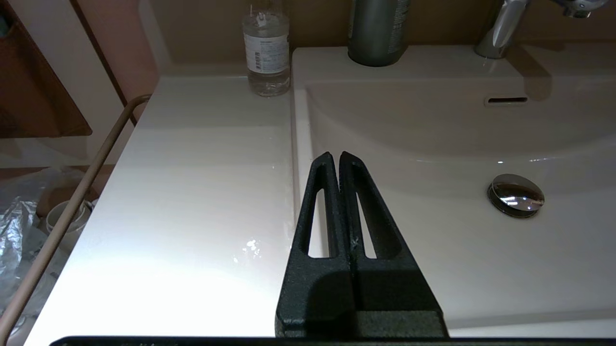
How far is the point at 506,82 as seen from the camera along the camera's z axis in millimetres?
433

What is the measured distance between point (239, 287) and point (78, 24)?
1.541ft

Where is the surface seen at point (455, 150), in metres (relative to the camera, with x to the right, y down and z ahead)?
(0.227, -0.044, 0.479)

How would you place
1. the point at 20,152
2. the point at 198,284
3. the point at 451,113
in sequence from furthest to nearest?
the point at 20,152 > the point at 451,113 > the point at 198,284

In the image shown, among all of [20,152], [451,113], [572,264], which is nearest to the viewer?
[572,264]

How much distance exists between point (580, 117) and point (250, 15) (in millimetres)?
499

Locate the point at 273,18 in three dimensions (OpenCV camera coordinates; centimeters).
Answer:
(-4.7, -21.8, 42.0)

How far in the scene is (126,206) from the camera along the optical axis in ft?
1.127

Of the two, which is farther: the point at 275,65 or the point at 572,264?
the point at 275,65

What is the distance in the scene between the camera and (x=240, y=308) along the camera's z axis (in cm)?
26.9

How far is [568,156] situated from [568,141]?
2.4 cm

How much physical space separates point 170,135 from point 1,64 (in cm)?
30.6

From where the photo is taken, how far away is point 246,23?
424mm

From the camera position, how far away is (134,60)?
1.717 feet

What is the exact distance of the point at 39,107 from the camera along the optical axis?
0.539 m

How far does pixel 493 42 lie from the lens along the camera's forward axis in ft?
1.476

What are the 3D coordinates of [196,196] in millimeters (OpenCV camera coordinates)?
(-128, 20, 356)

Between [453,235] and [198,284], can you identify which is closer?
[198,284]

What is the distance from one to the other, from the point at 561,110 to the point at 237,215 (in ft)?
1.596

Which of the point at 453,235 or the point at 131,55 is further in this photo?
the point at 131,55

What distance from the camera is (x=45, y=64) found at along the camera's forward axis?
1.651 feet

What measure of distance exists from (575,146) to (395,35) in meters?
0.324

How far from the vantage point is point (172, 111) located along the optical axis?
18.40 inches
